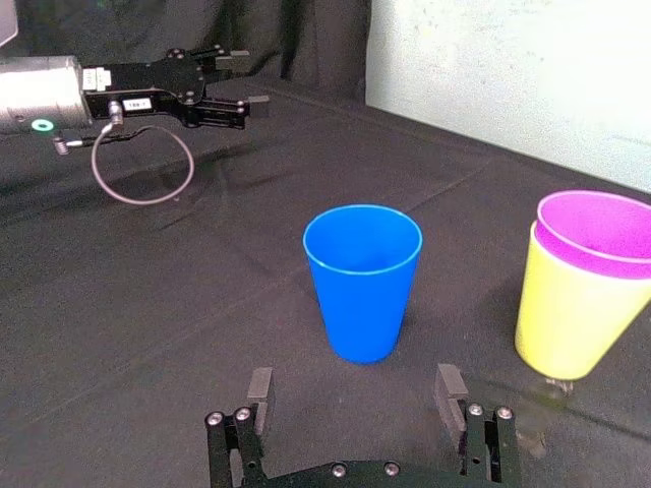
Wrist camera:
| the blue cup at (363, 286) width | 2.2 in |
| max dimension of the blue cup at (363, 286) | 3.7 in |
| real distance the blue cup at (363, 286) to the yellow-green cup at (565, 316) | 4.1 in |
